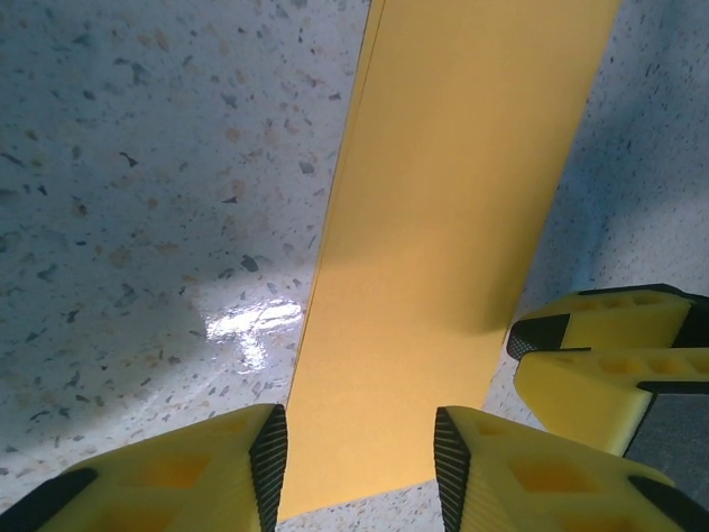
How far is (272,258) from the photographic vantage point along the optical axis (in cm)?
10.7

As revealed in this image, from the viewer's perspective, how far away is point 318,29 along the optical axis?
0.094 m

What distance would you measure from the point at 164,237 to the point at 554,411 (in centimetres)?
12.5

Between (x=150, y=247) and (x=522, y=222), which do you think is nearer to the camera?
(x=150, y=247)

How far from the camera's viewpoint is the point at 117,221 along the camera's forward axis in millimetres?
83

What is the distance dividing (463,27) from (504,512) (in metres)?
0.117

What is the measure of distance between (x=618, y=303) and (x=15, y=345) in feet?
0.631

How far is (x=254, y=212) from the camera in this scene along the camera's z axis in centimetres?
10.0

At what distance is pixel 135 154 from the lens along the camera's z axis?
8.1cm

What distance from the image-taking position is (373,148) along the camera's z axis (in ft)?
0.374

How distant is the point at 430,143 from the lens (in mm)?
126

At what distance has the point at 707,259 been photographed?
1.164ft

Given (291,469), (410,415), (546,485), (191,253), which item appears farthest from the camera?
(410,415)

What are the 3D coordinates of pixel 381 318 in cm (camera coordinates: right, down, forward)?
(0.9, 1.6, 13.8)

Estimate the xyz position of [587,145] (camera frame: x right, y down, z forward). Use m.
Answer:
(0.096, -0.050, 0.179)

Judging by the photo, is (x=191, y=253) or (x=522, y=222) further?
(x=522, y=222)

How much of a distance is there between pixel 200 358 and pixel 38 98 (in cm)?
6.1

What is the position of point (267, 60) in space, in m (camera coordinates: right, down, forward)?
(-0.018, -0.043, 0.090)

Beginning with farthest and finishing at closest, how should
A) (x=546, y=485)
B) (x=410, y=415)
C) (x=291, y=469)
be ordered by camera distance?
(x=410, y=415), (x=291, y=469), (x=546, y=485)

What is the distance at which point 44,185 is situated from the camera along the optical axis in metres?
0.074

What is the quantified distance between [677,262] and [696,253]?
38 mm

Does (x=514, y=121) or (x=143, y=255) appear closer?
(x=143, y=255)

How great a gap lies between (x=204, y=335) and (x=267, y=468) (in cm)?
3.7
